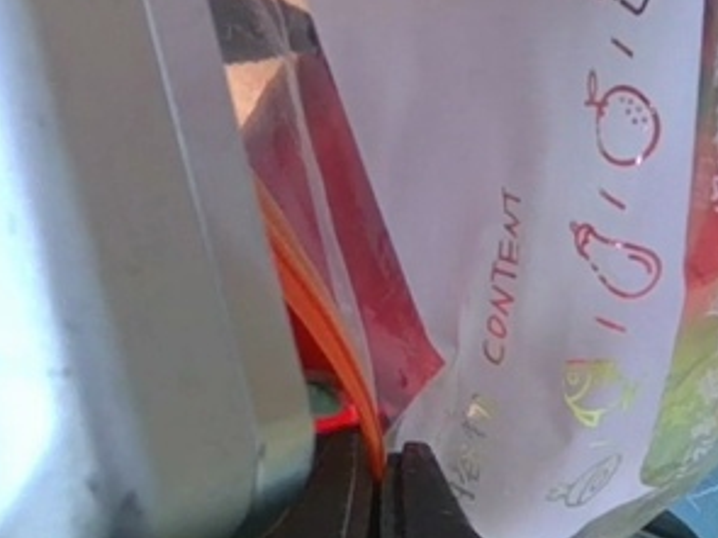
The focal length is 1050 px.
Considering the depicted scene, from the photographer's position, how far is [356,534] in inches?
4.20

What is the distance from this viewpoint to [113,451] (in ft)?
0.24

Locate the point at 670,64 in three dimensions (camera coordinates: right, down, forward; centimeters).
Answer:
(4.0, -2.6, 13.4)

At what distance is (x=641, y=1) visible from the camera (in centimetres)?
13.2

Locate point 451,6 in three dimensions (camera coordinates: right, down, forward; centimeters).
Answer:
(1.2, -3.3, 13.6)

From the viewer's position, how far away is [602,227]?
136 mm

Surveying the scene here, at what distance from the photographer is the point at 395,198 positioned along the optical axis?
14.0 cm

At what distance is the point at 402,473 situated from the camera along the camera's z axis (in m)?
0.13

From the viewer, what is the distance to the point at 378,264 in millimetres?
140

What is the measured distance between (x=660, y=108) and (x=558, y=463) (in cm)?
5.1

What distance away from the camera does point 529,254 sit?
0.14 m

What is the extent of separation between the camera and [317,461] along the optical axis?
128 mm

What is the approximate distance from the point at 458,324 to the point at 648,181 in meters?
0.03

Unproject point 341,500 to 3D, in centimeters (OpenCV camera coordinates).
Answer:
(-0.2, 2.6, 11.5)
